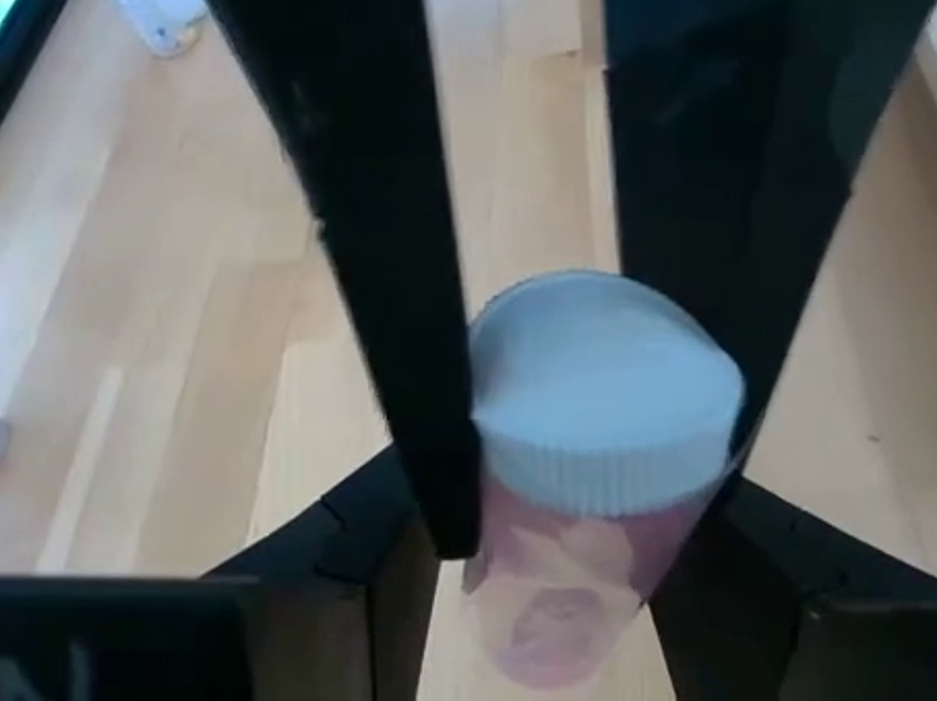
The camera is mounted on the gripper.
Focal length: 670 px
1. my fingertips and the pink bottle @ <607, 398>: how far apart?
My estimate: 5.0cm.
